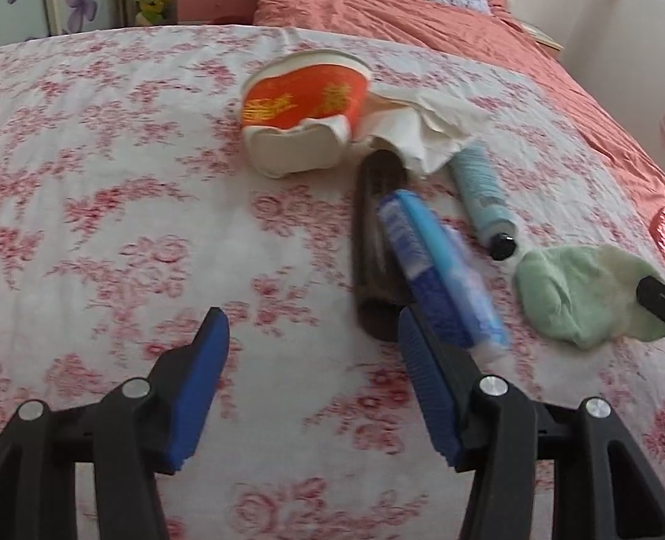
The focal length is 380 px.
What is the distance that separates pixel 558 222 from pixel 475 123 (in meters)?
0.095

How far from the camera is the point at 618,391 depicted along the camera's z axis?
16.2 cm

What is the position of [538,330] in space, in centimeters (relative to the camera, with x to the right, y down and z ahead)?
(11.0, 3.5, 17.9)

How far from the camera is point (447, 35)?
127.6cm

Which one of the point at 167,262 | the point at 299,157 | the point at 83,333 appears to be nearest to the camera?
the point at 83,333

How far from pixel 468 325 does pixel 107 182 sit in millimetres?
201

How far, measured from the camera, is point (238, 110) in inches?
9.75

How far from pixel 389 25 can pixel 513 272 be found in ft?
4.505

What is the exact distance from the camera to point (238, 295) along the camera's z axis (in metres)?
0.164

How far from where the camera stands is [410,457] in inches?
5.28

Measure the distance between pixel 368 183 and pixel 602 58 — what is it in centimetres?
322.9

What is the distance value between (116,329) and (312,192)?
127mm

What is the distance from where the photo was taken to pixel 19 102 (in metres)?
0.221

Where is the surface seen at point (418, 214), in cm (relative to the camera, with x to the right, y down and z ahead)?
(3.4, -2.2, 14.6)

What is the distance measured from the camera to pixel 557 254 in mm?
198

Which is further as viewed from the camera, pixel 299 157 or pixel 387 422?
pixel 299 157

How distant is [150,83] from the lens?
0.256 m

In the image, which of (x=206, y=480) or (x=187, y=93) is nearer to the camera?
(x=206, y=480)

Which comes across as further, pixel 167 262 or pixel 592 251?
pixel 592 251

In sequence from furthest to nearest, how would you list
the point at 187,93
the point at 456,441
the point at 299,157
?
the point at 187,93 > the point at 299,157 > the point at 456,441

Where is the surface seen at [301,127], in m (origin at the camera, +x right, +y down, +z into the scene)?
(-0.016, -0.075, 0.188)

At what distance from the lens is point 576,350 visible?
0.175 m
